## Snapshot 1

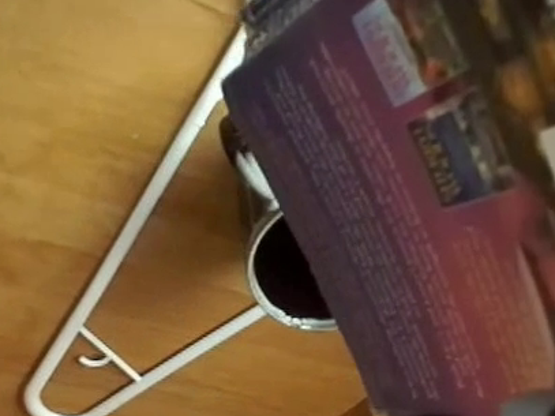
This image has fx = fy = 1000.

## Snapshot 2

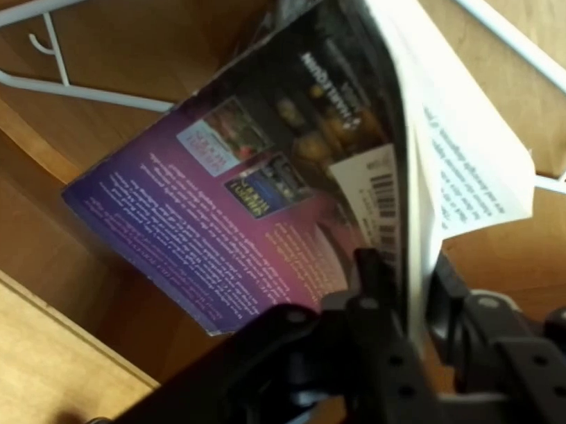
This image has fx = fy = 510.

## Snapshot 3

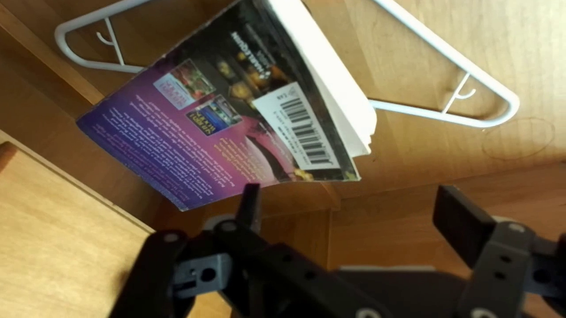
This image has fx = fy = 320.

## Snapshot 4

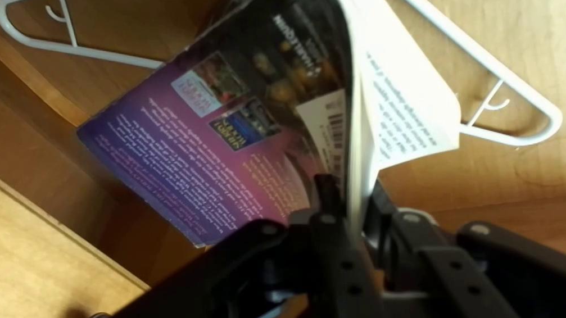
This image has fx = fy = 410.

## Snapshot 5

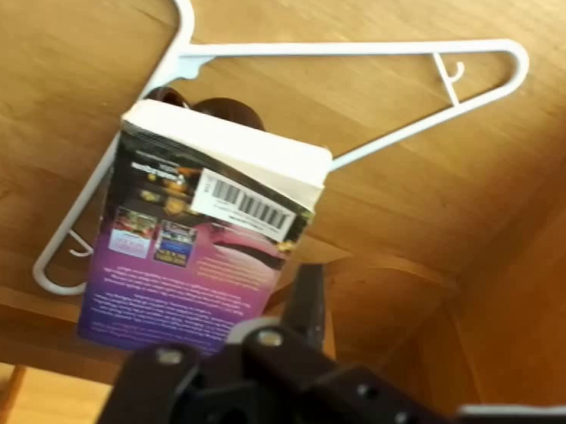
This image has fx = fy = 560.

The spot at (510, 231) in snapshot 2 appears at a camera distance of 13.6 inches.
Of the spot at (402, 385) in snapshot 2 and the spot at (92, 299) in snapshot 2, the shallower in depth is the spot at (402, 385) in snapshot 2.
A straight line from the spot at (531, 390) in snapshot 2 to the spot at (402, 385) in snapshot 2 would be 0.9 inches long.
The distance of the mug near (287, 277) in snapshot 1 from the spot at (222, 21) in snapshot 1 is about 4.6 inches.
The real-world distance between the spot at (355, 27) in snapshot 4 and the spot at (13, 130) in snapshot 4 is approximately 13.3 inches.
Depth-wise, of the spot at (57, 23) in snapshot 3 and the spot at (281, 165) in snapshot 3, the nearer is the spot at (281, 165) in snapshot 3.
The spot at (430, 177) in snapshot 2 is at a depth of 5.8 inches.
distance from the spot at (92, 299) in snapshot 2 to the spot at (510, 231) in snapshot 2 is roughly 12.9 inches
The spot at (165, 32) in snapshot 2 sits 11.2 inches from the camera.
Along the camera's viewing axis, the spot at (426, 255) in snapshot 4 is 4.1 inches out.
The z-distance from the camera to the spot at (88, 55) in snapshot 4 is 12.5 inches.
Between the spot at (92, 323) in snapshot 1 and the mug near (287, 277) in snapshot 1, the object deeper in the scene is the spot at (92, 323) in snapshot 1.
